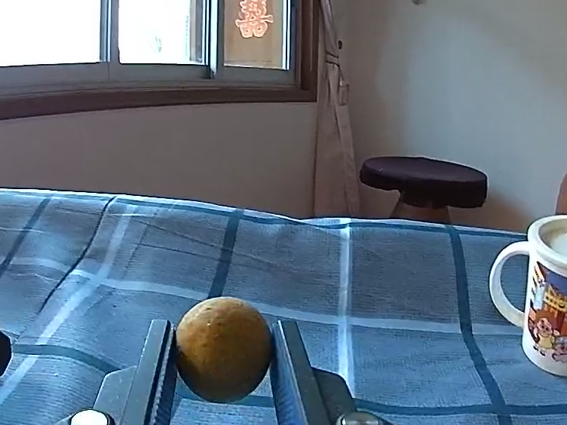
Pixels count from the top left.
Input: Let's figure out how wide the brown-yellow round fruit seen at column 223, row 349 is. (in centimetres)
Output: 2.3 centimetres.
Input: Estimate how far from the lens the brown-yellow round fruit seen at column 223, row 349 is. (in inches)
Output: 4.2 inches.
